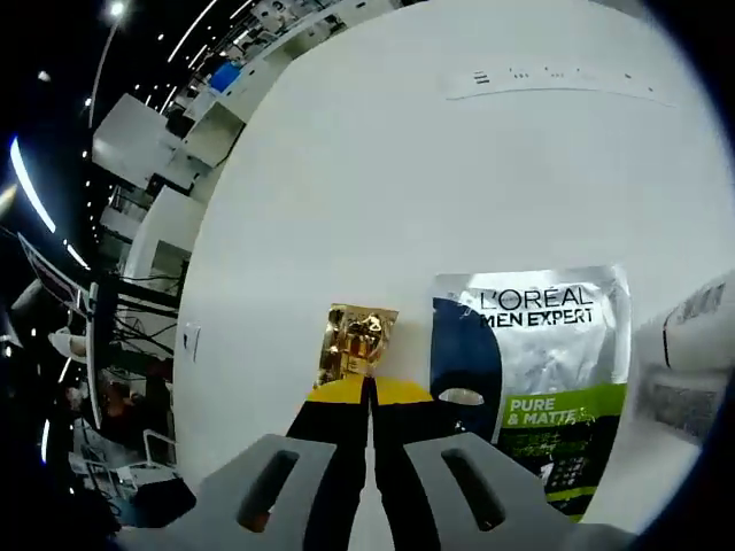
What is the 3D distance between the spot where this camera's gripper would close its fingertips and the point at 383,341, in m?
0.017

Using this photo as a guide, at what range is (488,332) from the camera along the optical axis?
4.46 inches

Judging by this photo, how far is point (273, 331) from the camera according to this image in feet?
0.640

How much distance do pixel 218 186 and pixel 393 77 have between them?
37.1 centimetres

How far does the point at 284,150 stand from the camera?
0.288 metres

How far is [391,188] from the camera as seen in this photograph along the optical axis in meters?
0.178

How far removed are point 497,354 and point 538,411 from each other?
0.041 meters

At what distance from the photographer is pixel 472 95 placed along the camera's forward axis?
0.548ft

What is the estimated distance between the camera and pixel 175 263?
160.1 centimetres

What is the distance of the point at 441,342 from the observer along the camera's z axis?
0.123 metres

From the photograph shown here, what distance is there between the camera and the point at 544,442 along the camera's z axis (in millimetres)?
76

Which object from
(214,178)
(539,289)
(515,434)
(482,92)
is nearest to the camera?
(515,434)

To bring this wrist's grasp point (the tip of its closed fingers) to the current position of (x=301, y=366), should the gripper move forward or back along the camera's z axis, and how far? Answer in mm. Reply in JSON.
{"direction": "forward", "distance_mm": 43}

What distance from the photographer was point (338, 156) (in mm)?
223

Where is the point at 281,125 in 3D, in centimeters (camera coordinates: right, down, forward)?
(-14.5, -24.0, 33.0)

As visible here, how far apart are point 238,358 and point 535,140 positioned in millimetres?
327

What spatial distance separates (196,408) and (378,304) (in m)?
0.310

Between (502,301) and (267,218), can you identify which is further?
(267,218)

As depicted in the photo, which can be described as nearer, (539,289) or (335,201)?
(539,289)

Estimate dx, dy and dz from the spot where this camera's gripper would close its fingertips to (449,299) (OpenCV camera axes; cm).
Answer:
(3.3, -4.0, 0.3)

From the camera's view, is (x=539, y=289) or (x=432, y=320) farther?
(x=432, y=320)

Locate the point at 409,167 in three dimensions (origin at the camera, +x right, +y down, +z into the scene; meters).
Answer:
(0.031, -0.082, 0.177)

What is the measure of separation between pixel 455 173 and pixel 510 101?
0.331 ft

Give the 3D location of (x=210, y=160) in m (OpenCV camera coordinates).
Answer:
(-2.292, -1.601, 2.680)

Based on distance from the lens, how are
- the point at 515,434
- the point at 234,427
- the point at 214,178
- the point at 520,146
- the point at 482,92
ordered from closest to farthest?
the point at 515,434
the point at 520,146
the point at 482,92
the point at 234,427
the point at 214,178

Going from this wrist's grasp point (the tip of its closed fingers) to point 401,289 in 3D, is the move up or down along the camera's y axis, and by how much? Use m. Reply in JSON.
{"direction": "up", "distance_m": 0.044}

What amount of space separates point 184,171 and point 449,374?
15.649 feet
